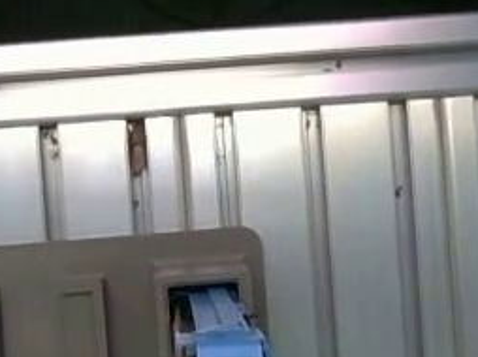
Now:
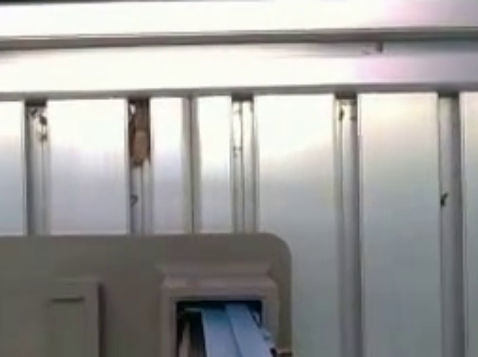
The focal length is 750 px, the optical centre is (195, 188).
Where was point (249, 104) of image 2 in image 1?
[229, 118]
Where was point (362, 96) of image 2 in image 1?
[324, 108]
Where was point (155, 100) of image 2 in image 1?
[149, 119]
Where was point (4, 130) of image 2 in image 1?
[22, 151]
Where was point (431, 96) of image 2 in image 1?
[383, 105]
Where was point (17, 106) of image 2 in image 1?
[33, 130]
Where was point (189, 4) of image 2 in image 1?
[174, 37]
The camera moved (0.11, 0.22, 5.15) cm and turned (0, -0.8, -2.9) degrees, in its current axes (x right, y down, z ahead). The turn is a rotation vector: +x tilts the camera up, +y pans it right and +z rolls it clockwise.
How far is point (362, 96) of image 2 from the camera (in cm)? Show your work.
Match in image 1: (324, 108)
Lens distortion: small
With the camera's turn undone = (324, 108) rotated by (0, 0.8, 2.9) degrees = (339, 115)
Shift in x = 339 - 362 = -23 px
Pixels from centre = 339 - 195 = 144 px
Depth = (focal length · move right - pixels from centre · move ahead) / shift = (750 · 0.11 - 144 · 5.15) / (-23) = (82.5 - 741.6) / (-23) = -659.1 / (-23) = 28.7 cm
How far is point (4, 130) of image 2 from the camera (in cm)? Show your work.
Match in image 1: (22, 151)
Lens distortion: small
With the camera's turn undone = (22, 151) rotated by (0, 0.8, 2.9) degrees = (35, 143)
Shift in x = 35 - 4 = 31 px
Pixels from centre = 35 - 195 = -160 px
Depth = (focal length · move right - pixels from centre · move ahead) / shift = (750 · 0.11 - (-160) · 5.15) / 31 = (82.5 - (-824)) / 31 = 906.5 / 31 = 29.2 cm
